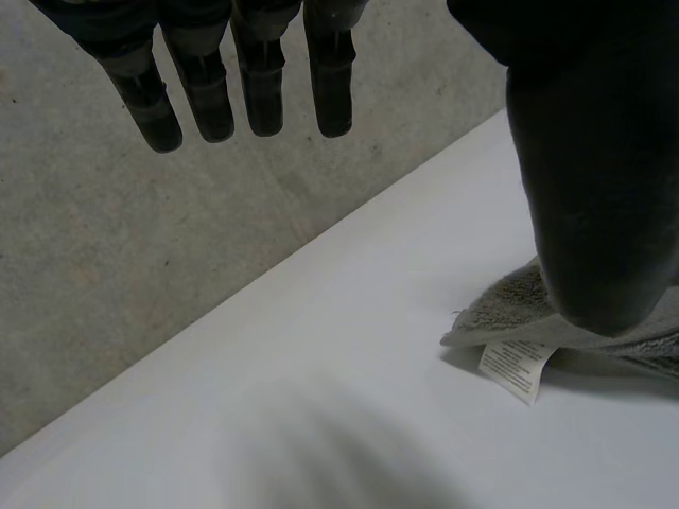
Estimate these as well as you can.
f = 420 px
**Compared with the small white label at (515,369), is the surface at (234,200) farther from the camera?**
yes

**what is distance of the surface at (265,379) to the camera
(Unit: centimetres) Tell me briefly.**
The camera is separated from the surface at (265,379) by 39.1 centimetres.

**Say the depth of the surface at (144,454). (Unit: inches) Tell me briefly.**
The distance between the lens and the surface at (144,454) is 14.9 inches.

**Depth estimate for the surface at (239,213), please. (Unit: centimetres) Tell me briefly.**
The estimated depth of the surface at (239,213) from the camera is 67.2 centimetres.

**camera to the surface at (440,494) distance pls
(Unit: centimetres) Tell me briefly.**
In this image, the depth of the surface at (440,494) is roughly 20.9 centimetres.

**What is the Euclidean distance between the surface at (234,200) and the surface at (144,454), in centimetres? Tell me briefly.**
The distance from the surface at (234,200) to the surface at (144,454) is 39.6 centimetres.

